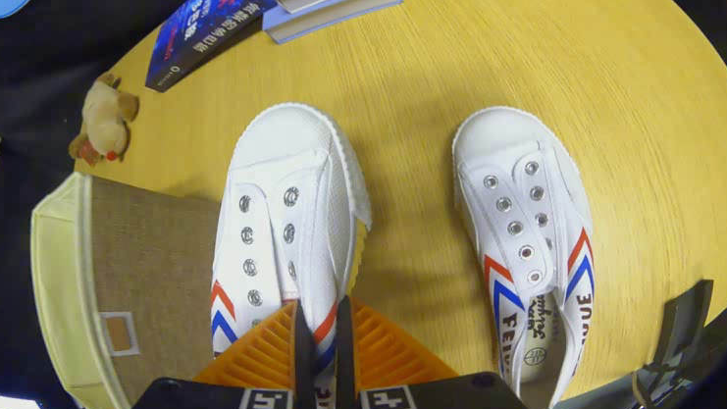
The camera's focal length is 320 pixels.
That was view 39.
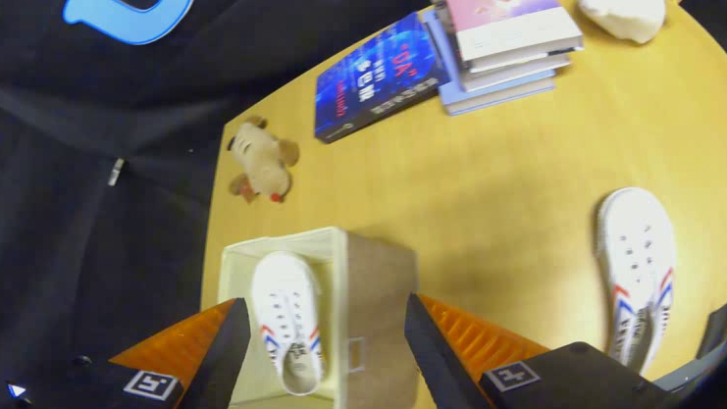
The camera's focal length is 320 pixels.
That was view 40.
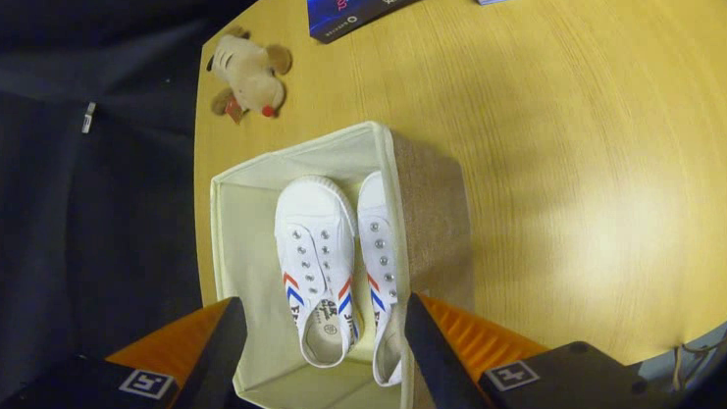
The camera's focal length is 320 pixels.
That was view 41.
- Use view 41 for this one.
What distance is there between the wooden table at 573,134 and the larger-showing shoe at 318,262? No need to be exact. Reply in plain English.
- The actual distance between the wooden table at 573,134 and the larger-showing shoe at 318,262 is close to 0.29 m.
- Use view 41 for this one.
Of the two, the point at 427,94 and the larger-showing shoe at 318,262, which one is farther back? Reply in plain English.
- Comparing the larger-showing shoe at 318,262 and the point at 427,94, the more distant object is the point at 427,94.
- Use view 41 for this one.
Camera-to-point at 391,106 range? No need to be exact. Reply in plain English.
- The depth of the point at 391,106 is 0.39 m.
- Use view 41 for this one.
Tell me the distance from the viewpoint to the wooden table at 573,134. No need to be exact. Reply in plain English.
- The wooden table at 573,134 lies at roughly 0.27 m from the camera.
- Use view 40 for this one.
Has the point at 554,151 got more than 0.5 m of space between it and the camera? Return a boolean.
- False
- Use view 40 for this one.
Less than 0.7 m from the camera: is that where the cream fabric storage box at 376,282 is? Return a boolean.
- True
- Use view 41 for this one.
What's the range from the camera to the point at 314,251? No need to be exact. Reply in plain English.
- Relative to the camera, the point at 314,251 sits at a depth of 0.29 m.
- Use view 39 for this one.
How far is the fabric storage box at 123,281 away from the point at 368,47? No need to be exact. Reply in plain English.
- Measured point to point, the fabric storage box at 123,281 and the point at 368,47 are 0.33 m apart.
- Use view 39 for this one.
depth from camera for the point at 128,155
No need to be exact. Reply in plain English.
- Measured from the camera, the point at 128,155 is 0.44 m away.
